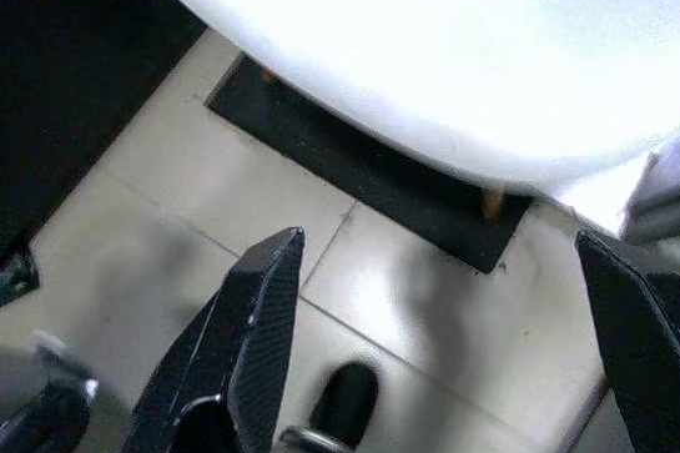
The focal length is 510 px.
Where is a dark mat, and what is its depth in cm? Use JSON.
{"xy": [376, 180], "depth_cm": 64.2}
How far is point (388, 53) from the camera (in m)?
0.25
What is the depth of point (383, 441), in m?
0.62
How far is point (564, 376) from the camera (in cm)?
62.2
